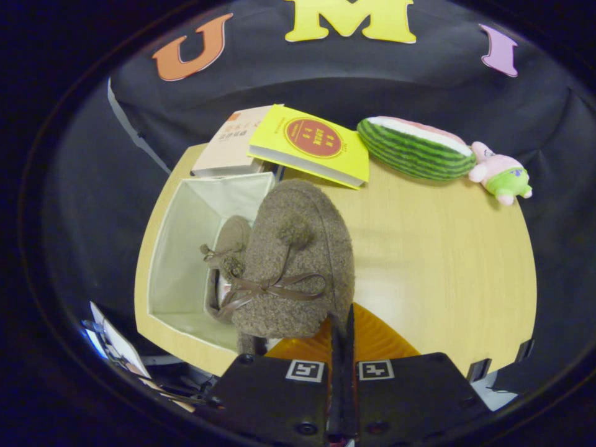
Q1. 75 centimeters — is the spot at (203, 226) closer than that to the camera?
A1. yes

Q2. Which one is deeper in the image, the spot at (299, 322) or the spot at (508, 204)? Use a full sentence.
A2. Seen from the camera, of the spot at (508, 204) and the spot at (299, 322) the further one is the spot at (508, 204).

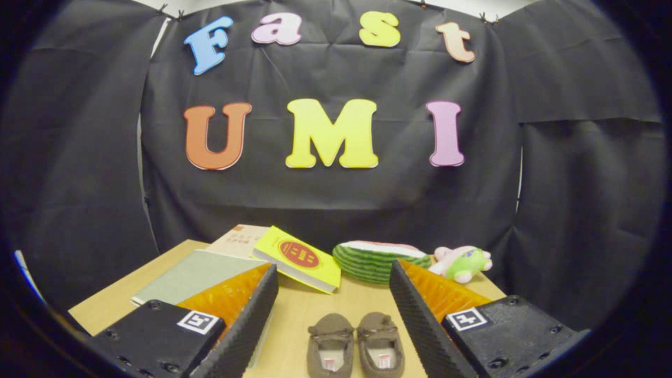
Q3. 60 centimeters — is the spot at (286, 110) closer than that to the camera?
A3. no

